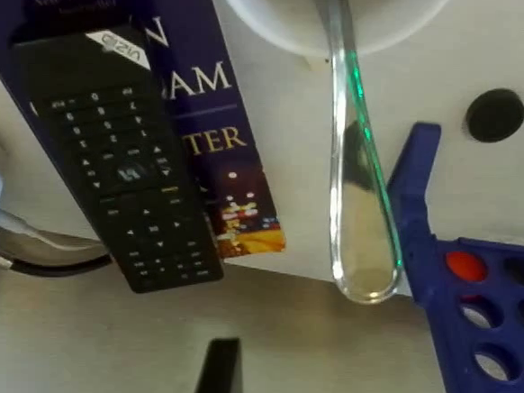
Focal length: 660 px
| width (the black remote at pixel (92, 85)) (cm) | 5.9 |
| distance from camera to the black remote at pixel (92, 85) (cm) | 27.2 |
